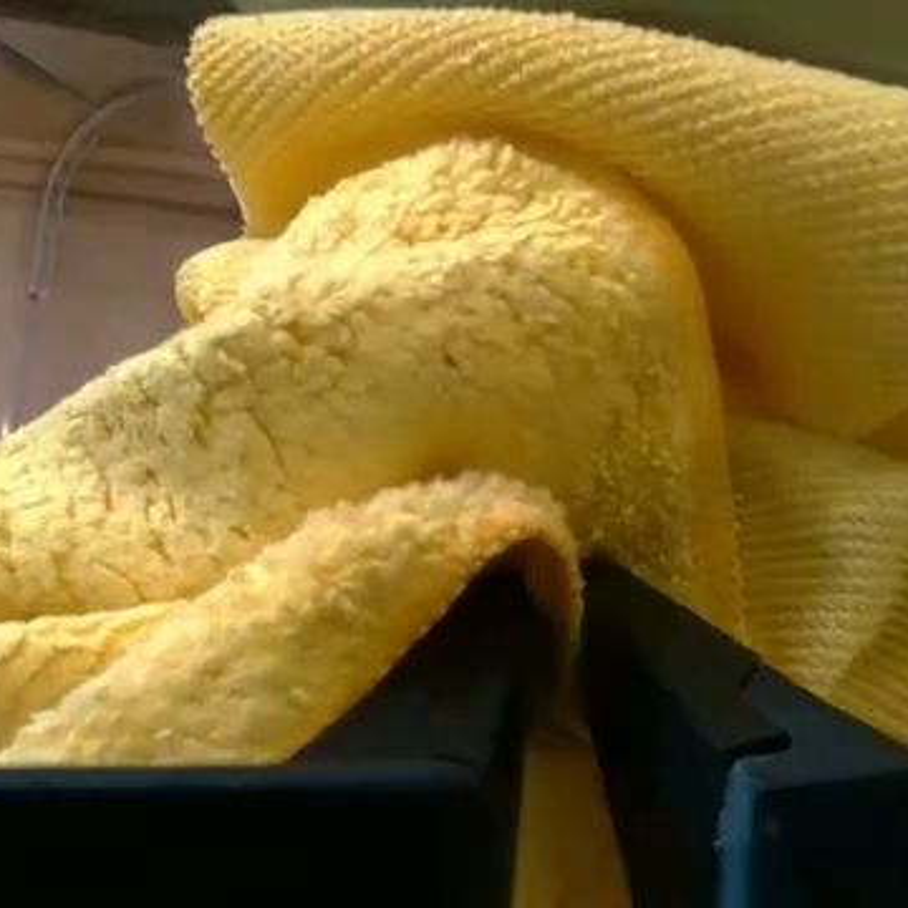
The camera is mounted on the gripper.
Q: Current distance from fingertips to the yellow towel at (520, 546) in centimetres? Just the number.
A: 2.5
